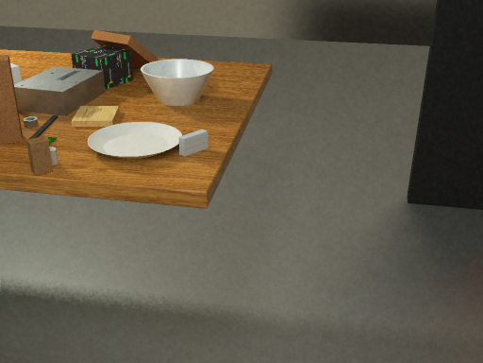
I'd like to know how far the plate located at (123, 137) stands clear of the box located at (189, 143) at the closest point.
5 millimeters

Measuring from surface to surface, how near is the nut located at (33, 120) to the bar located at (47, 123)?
12 millimeters

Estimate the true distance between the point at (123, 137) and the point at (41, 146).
191 millimeters

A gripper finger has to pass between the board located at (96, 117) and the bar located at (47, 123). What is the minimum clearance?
40 millimeters

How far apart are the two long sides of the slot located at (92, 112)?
32 millimeters

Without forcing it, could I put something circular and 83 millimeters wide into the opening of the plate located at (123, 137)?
yep

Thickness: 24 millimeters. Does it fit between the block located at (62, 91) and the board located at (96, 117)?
nope

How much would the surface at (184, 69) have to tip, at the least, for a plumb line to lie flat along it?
25 degrees

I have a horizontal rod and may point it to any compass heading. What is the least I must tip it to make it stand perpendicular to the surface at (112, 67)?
0 degrees

